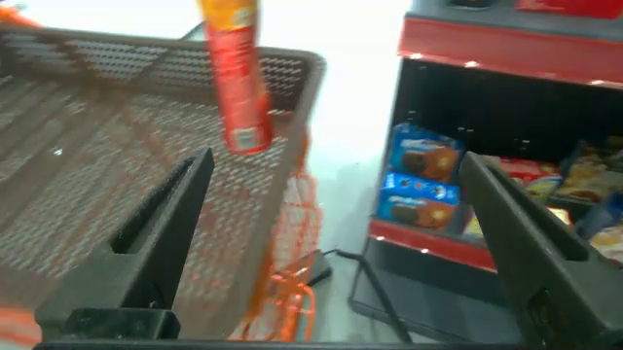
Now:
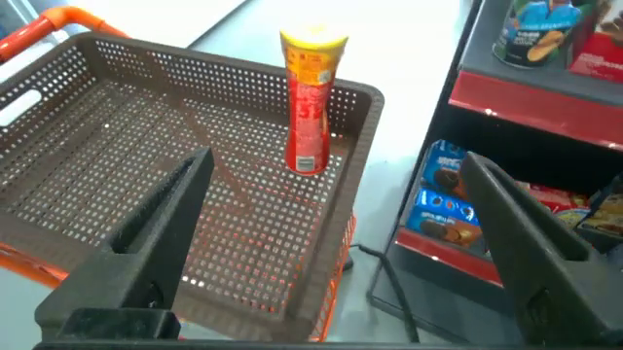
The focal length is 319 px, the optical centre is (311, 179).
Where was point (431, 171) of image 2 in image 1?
[398, 156]
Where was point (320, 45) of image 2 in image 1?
out of view
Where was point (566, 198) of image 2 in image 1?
[535, 168]
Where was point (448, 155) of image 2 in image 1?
[412, 136]
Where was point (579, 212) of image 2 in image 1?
[550, 180]
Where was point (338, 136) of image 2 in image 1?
[286, 113]
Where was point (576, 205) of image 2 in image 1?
[546, 173]
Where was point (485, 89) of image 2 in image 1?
[433, 34]
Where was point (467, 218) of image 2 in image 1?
[438, 196]
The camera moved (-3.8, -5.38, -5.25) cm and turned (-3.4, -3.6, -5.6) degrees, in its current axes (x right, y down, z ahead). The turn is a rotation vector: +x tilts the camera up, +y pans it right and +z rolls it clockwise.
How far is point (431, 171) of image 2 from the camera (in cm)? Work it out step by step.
Match in image 1: (398, 156)
Lens distortion: small
Without the rotation = (398, 156) rotated by (3.4, 3.6, 5.6) degrees = (423, 146)
Shift in y = 146 - 171 = -25 px
Pixels from centre = 146 - 179 = -33 px
Depth = (focal length * move down - pixels from centre * move ahead) / shift = (319 * (-5.38) - (-33) * (-5.25)) / (-25) = (-1716.22 - 173.25) / (-25) = -1889.47 / (-25) = 75.6 cm
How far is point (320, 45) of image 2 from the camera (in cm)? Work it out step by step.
Match in image 1: out of view, so can't triangulate
Depth ~ 28.8 cm
